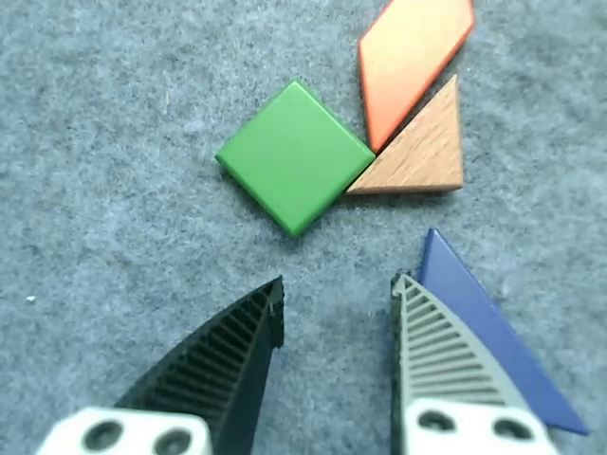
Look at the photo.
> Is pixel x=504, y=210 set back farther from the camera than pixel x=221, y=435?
yes
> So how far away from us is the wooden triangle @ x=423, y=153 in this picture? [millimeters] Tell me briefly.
Seen from the camera, the wooden triangle @ x=423, y=153 lies at a depth of 127 mm.
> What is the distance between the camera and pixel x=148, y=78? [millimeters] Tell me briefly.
Pixel x=148, y=78 appears at a camera distance of 141 mm.
